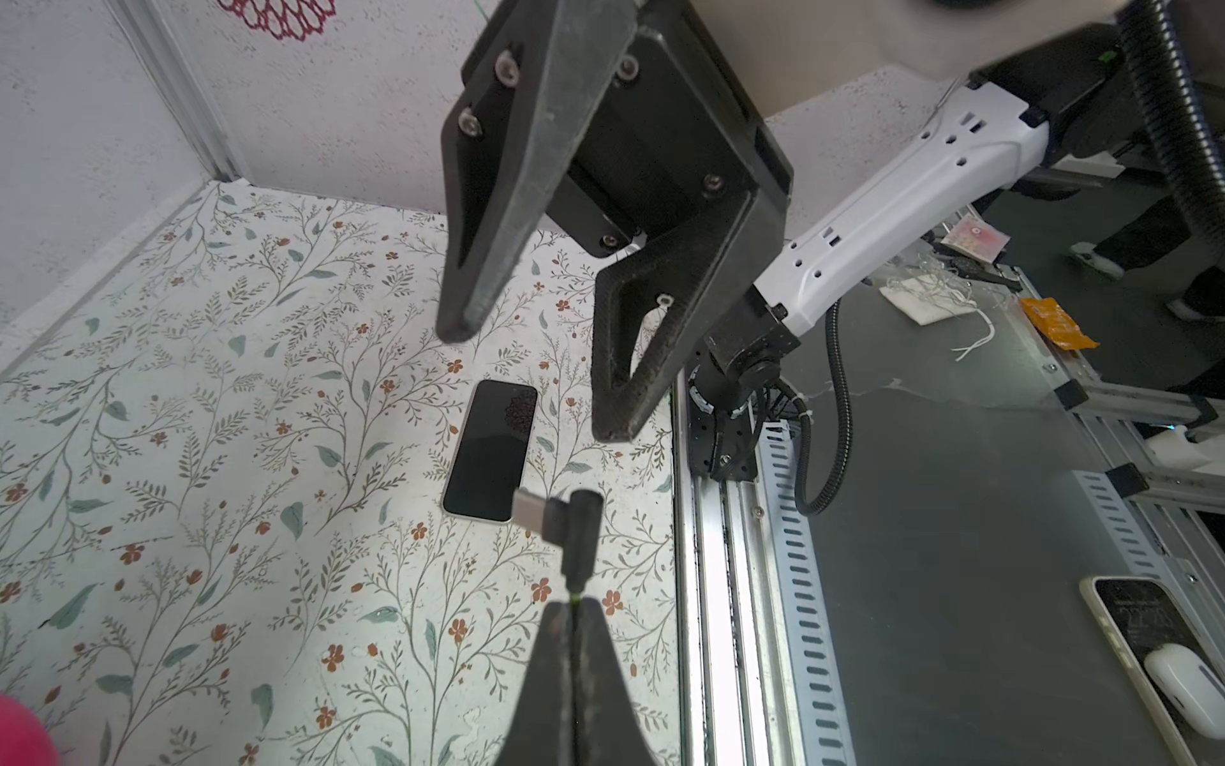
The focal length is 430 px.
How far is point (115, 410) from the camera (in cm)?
43.4
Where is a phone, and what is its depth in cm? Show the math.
Pixel: (490, 450)
Endpoints: (473, 518), (511, 383)
Span in pixels = √((511 - 473)² + (518 - 383)²) = 140 px
True span ≈ 14.4 cm
Depth = focal length · true span / span in pixels = 430 · 14.4 / 140 = 44.2 cm
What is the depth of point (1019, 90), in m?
0.294
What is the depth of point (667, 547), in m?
0.401
